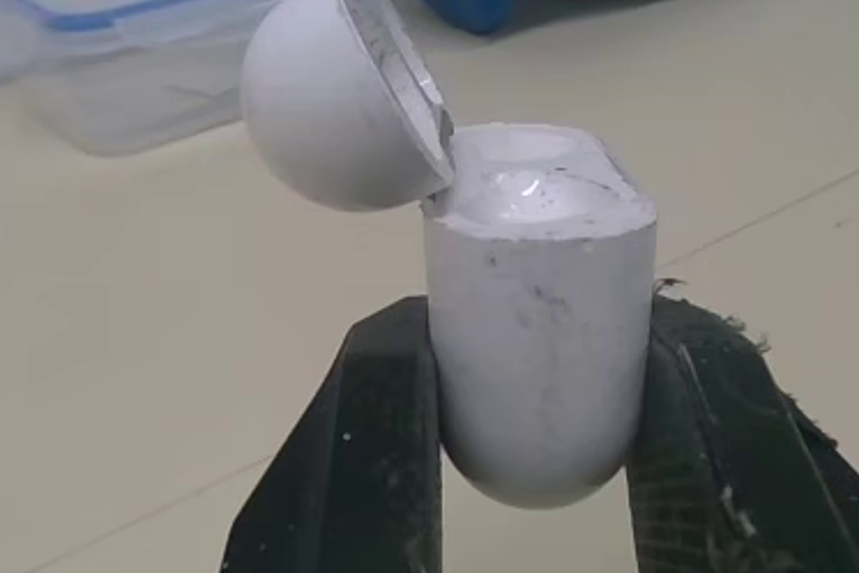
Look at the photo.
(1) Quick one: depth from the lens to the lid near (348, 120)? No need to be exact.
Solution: About 74 mm
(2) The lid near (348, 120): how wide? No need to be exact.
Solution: About 17 mm
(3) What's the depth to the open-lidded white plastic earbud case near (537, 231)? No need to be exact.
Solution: About 73 mm
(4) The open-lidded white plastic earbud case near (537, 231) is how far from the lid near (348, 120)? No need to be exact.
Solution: About 18 mm
